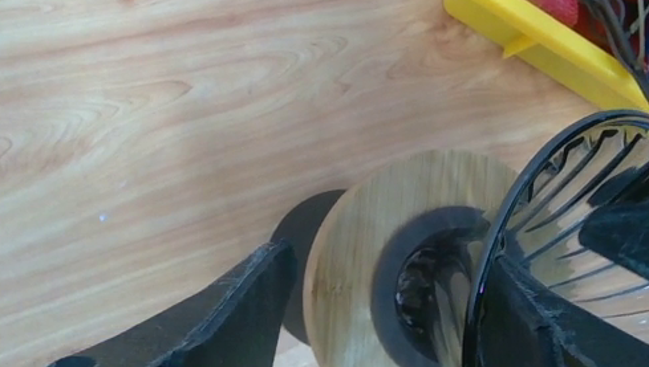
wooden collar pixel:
(355, 305)
